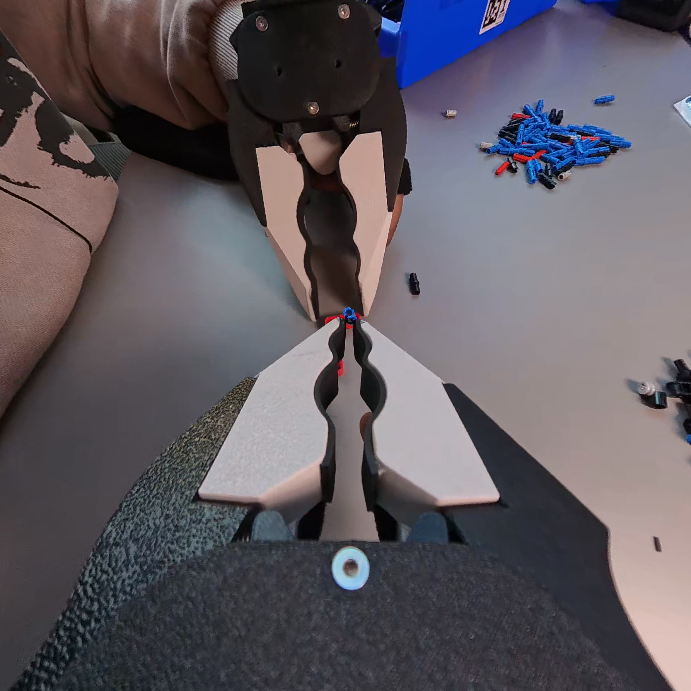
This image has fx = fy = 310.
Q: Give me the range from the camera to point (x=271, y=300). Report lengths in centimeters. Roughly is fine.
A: 22cm
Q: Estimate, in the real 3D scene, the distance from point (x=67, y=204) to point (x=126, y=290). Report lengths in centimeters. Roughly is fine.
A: 7cm
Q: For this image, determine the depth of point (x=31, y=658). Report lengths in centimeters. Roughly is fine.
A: 14cm
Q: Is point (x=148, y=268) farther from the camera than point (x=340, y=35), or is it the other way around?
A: Point (x=148, y=268)
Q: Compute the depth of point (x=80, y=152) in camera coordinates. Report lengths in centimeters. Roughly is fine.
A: 24cm
